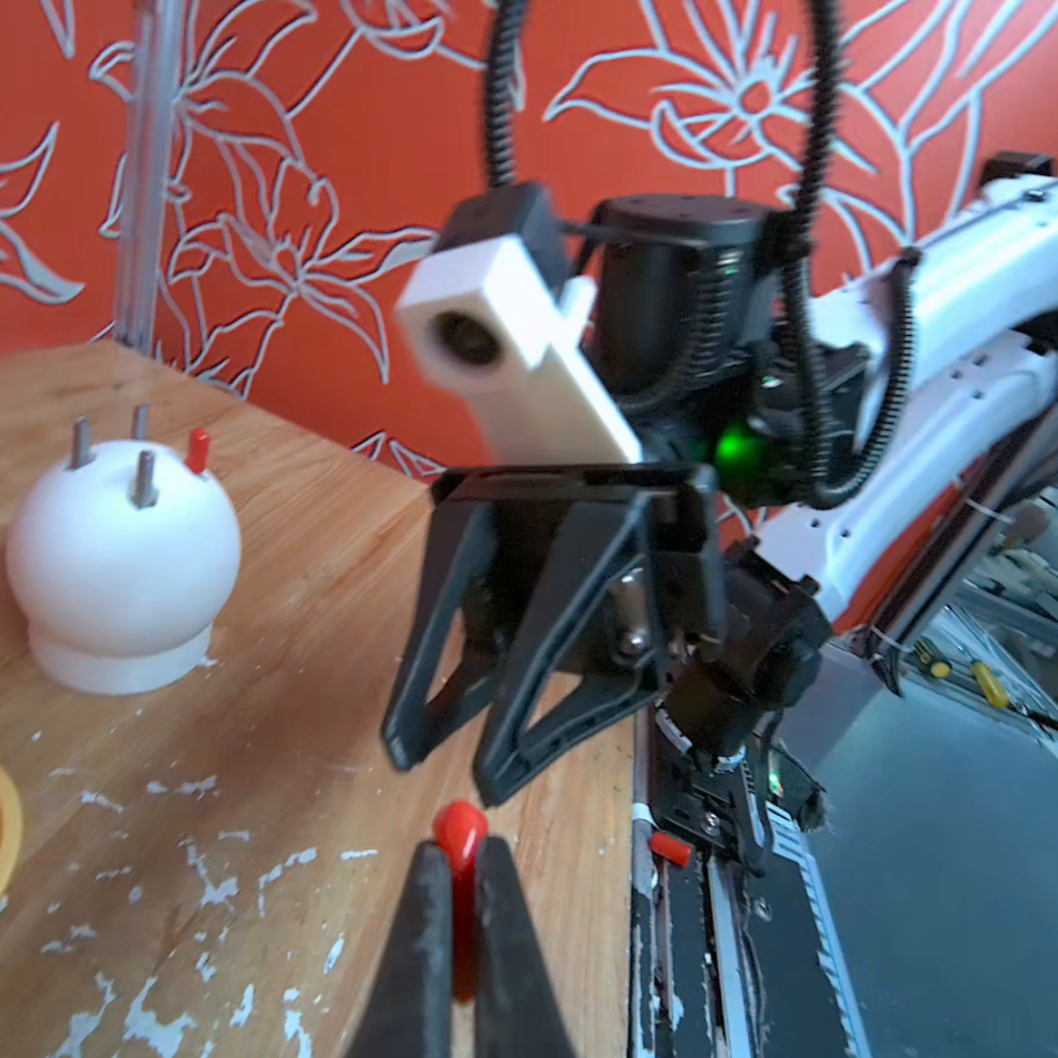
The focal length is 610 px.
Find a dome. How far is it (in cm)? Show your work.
Position in the image: (120, 555)
Edges: (123, 441), (123, 693)
Span in pixels = 693 - 441 = 252 px
Actual span ≈ 13.3 cm
Distance from the camera = focal length · actual span / span in pixels = 610 · 13.3 / 252 = 32.2 cm
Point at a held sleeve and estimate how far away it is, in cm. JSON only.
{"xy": [458, 834], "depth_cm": 9.0}
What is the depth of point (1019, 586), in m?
1.120
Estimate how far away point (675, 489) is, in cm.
19.1
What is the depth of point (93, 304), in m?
0.789
